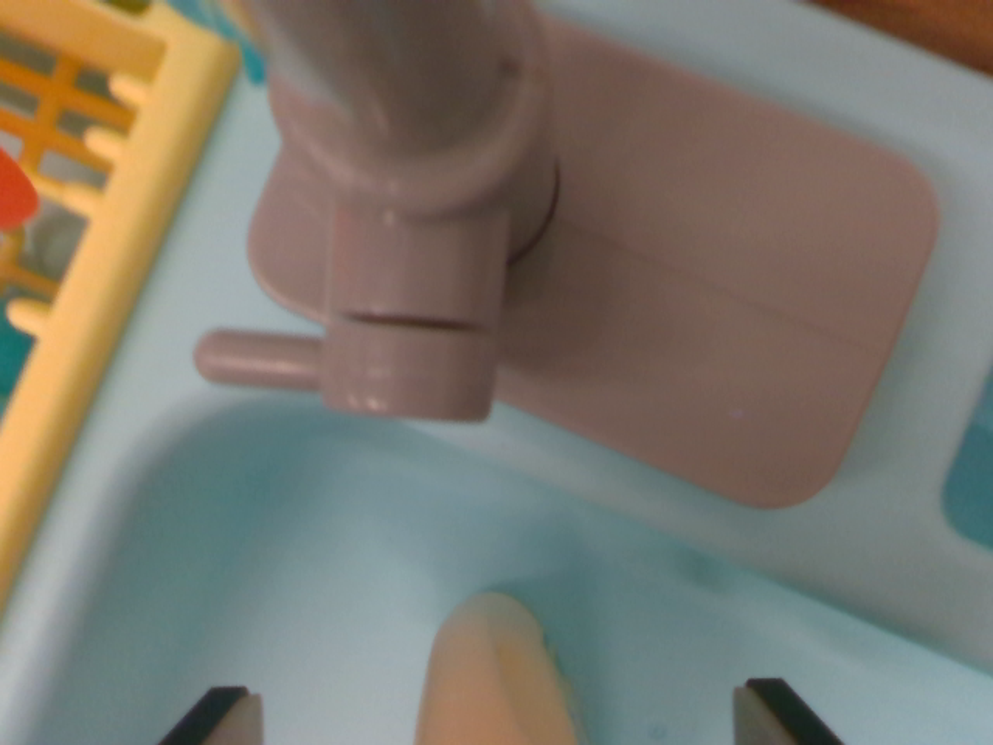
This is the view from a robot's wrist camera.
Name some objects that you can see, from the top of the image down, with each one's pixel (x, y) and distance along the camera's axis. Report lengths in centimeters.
1. yellow plastic dish rack: [135, 100], 14.0 cm
2. light blue toy sink: [194, 536], 17.0 cm

